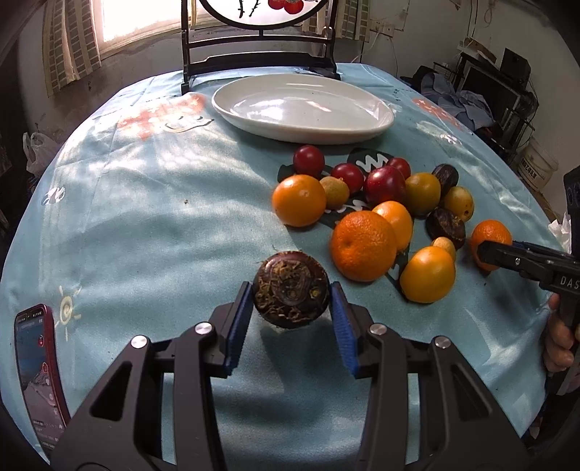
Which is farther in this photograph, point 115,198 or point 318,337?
point 115,198

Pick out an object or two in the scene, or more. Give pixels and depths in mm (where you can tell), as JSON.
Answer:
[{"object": "white oval plate", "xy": [301, 105], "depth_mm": 306}, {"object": "red phone", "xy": [36, 366]}, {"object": "round painted screen", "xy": [259, 54], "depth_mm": 399}]

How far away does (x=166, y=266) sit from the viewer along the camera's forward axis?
0.456ft

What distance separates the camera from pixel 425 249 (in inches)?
5.14

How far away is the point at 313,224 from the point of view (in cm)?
17.3

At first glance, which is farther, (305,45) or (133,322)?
(305,45)

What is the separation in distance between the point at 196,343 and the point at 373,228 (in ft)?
0.36

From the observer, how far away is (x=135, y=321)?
0.364ft

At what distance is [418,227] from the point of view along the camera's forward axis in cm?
18.0

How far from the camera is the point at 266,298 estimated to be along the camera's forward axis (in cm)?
10.8

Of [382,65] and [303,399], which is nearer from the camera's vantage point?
[303,399]

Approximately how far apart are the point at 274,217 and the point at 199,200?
0.223ft

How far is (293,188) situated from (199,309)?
0.332 feet

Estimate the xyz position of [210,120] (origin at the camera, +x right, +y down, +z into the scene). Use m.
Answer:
(-0.110, -0.152, 0.269)

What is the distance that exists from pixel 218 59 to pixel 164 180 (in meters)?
0.39

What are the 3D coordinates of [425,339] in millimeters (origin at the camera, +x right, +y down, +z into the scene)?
(92, 74, 117)

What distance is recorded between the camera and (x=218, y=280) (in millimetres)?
137

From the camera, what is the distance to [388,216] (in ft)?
0.48
